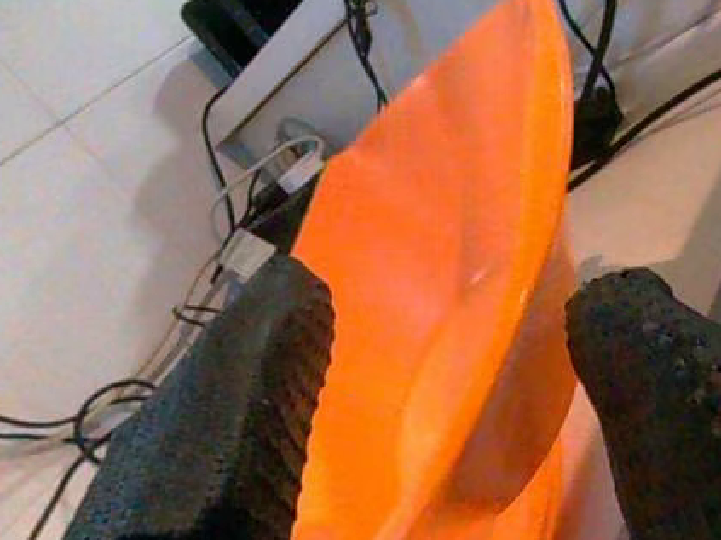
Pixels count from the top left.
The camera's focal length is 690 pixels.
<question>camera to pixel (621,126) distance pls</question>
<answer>477 millimetres.</answer>
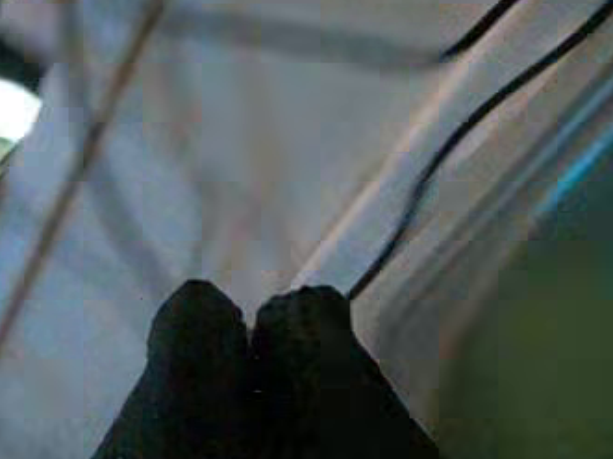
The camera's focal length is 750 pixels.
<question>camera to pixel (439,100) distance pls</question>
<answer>422 millimetres.</answer>
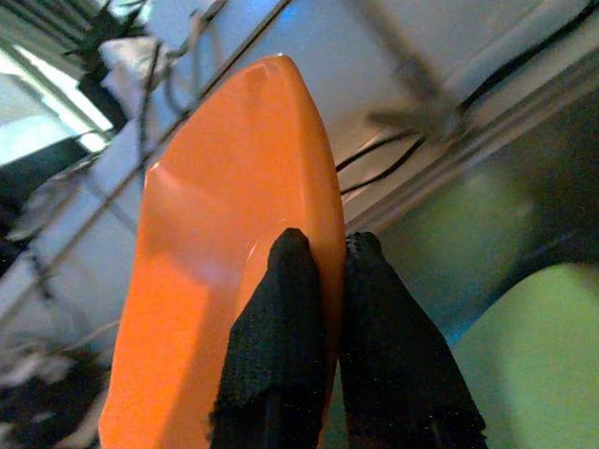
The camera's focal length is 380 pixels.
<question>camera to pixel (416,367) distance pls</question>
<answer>60 millimetres.</answer>
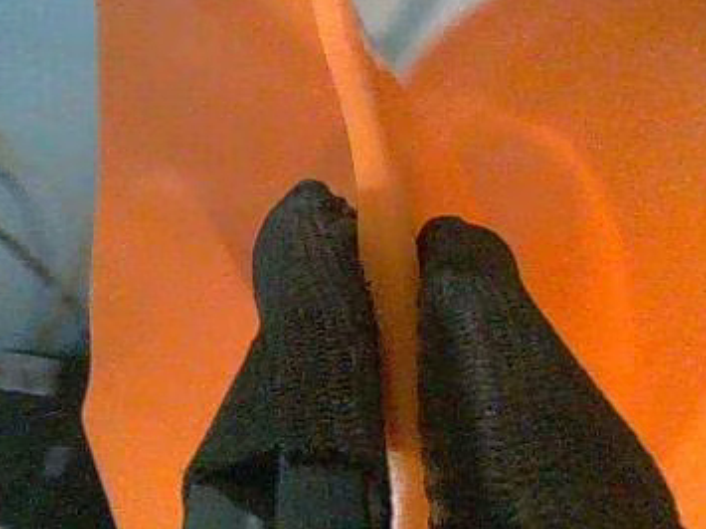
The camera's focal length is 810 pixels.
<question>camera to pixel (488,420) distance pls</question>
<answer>66 millimetres.</answer>
